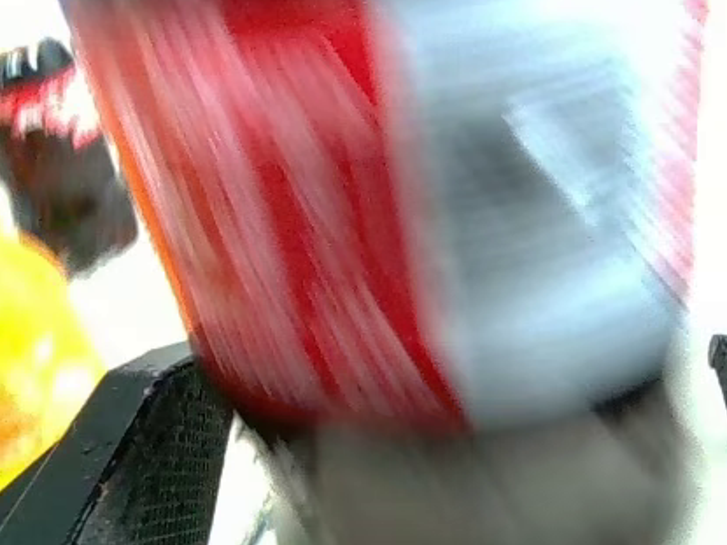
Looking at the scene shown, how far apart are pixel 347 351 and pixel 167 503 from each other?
27mm

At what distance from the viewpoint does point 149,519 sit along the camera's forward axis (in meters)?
0.069

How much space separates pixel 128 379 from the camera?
0.074 meters

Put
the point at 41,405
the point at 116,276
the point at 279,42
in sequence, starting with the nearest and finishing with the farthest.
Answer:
1. the point at 279,42
2. the point at 41,405
3. the point at 116,276

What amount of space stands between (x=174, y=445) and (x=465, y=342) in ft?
0.114

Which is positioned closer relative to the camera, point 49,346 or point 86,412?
point 86,412

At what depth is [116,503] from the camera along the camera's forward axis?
0.064 meters

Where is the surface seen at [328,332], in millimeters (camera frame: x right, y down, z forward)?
(-3, 5, 64)

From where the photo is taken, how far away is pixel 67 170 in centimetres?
33.7

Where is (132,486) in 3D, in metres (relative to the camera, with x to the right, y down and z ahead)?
(-0.022, 0.020, 0.066)

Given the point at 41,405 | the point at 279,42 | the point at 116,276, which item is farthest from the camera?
the point at 116,276

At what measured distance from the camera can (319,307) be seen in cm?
6.3

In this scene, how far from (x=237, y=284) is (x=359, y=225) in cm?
1.5

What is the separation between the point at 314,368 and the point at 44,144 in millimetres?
301

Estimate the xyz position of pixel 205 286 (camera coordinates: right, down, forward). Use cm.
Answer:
(-1.5, 0.1, 7.0)

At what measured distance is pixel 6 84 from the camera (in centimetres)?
31.4

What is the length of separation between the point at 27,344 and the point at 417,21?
0.614 ft

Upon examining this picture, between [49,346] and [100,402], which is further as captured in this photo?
[49,346]

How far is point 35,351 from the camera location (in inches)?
8.29

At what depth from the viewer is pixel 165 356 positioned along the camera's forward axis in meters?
0.082

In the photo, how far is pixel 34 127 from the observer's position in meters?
0.322
